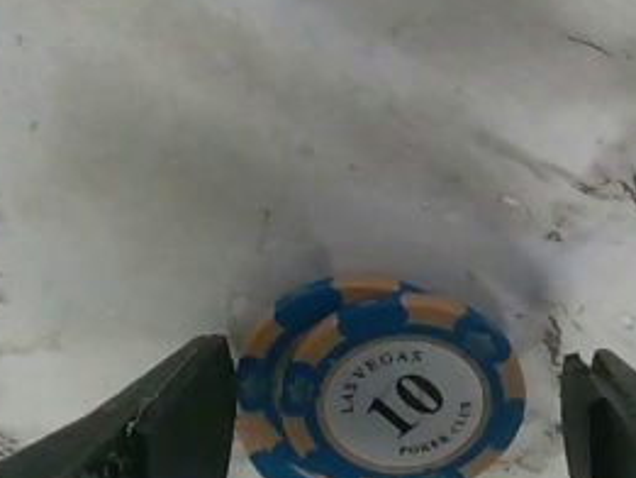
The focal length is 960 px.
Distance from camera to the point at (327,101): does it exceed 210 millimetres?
No.

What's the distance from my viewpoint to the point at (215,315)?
159 millimetres.

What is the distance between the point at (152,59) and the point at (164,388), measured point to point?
46 millimetres.

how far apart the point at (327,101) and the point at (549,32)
33 millimetres.

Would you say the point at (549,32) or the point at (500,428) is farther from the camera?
The point at (500,428).

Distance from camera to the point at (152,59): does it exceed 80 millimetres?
Yes.

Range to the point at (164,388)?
127 millimetres.

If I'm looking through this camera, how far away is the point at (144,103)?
142 millimetres.

